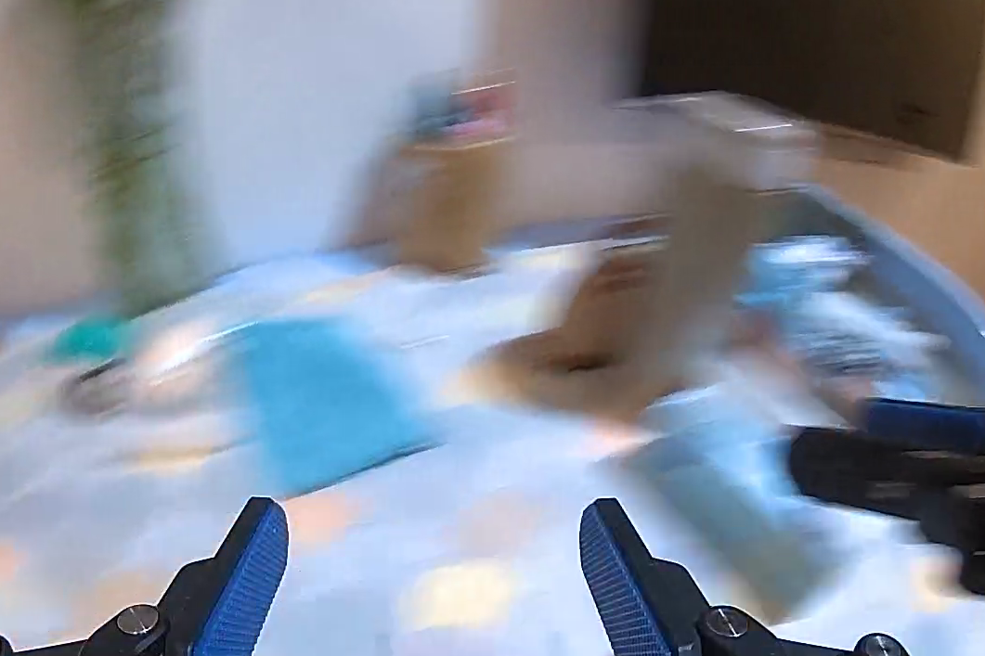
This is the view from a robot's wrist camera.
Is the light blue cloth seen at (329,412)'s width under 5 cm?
Nope.
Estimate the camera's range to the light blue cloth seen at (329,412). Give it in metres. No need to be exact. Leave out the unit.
0.33
